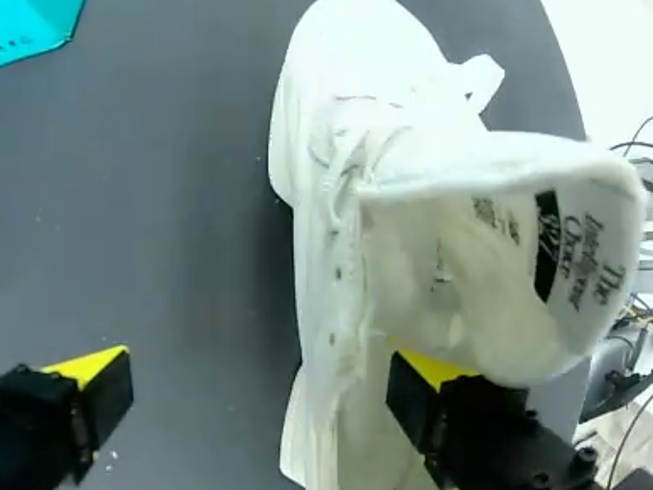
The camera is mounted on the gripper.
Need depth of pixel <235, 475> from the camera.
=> It's 18.2 cm away.
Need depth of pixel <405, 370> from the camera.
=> It's 9.6 cm away.
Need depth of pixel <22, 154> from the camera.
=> It's 17.6 cm away.
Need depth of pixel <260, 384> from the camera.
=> It's 18.7 cm away.
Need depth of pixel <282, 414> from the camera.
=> It's 18.8 cm away.
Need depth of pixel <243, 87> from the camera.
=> It's 19.6 cm away.
